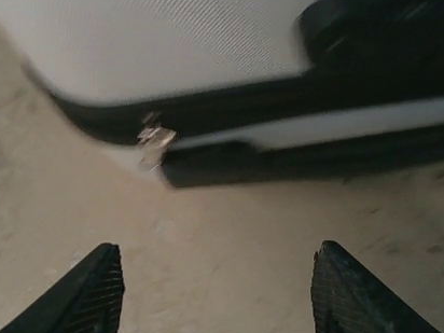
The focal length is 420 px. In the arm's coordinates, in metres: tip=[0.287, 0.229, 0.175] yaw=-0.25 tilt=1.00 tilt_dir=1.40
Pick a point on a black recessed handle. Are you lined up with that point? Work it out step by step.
Black recessed handle: pixel (437, 20)
Going straight down, the gripper lands at: (252, 321)
Error right in the image: about 0.069 m
Error up in the image: about 0.074 m
Image right, in the arm's axes = (cos(yaw), sin(yaw)) = (cos(-0.25), sin(-0.25)) = (0.969, -0.247)
Image up, in the arm's axes = (-sin(yaw), cos(yaw)) = (0.247, 0.969)
Move = error right * image right + error up * image up = 0.069 * (0.969, -0.247) + 0.074 * (0.247, 0.969) = (0.085, 0.055) m
New position = tip + move = (0.287, 0.229) + (0.085, 0.055) = (0.372, 0.284) m
Length of the move = sqrt(0.085^2 + 0.055^2) = 0.101 m
Lined up (within 0.02 m)? 0.101 >= 0.02, so no
